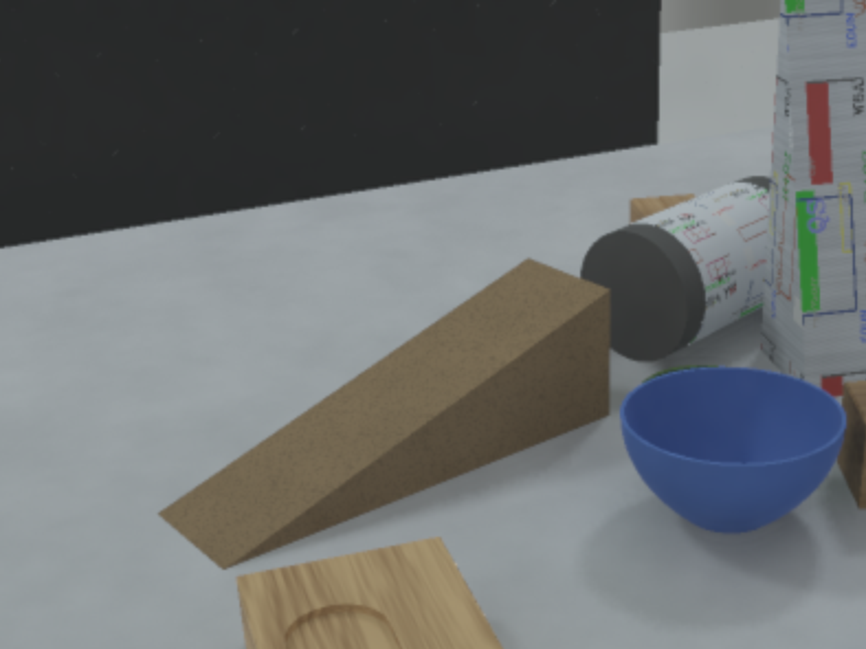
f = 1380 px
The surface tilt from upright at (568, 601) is 90 degrees.
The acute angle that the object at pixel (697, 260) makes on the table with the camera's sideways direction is 44 degrees.
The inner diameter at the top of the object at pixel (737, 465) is 8.2 centimeters.
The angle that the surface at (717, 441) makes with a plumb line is 37 degrees.
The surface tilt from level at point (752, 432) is 57 degrees.
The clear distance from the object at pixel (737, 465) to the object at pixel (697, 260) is 8.4 centimeters.
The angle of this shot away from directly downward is 68 degrees.
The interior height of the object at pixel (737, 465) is 3.9 centimeters.
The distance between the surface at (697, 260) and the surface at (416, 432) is 17.8 centimeters.
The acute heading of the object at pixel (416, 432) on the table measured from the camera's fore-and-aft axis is 55 degrees.
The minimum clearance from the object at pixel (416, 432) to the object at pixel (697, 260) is 4.6 centimeters.
